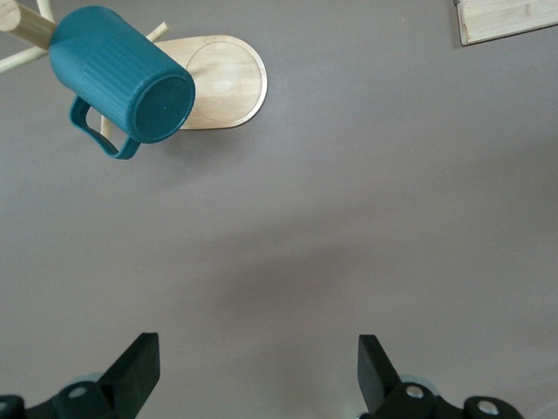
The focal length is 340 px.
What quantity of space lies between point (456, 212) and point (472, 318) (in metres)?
0.20

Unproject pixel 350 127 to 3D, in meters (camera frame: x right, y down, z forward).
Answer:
(0.113, -0.141, 0.552)

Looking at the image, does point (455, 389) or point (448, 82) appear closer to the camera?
point (448, 82)

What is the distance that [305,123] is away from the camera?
0.55m

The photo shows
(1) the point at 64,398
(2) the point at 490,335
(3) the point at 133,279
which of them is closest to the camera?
(1) the point at 64,398

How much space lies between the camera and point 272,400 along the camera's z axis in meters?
0.64

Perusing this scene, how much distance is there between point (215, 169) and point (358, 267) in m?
0.30

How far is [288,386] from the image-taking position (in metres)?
0.63

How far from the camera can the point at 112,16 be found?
0.29m

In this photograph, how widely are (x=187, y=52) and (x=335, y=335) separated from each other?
0.54 metres

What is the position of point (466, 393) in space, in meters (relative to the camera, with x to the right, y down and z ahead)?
(0.359, 0.348, 0.649)

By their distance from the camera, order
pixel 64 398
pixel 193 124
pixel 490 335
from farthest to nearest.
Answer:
pixel 490 335 → pixel 193 124 → pixel 64 398

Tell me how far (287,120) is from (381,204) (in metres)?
0.21

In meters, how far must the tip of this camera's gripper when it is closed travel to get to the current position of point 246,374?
0.52

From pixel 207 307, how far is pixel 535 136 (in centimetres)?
63.4

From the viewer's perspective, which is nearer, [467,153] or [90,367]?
[467,153]

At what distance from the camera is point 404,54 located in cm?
53.4

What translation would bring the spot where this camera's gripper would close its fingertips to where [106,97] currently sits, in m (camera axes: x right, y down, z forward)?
(-0.131, -0.156, 0.107)

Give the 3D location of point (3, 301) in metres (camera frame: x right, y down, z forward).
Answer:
(-0.483, 0.153, 0.582)

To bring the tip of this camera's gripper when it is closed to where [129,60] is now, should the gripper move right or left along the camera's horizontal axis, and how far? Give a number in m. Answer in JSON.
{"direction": "left", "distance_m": 0.112}

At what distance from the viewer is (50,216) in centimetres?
56.0

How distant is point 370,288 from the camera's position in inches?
23.75

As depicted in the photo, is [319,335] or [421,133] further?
[319,335]

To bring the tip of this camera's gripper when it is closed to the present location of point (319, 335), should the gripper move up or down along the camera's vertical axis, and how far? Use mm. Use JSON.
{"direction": "down", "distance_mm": 161}

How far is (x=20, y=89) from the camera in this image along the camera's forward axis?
52.4 centimetres

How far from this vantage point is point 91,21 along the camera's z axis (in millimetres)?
277

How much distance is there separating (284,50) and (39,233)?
0.51 m
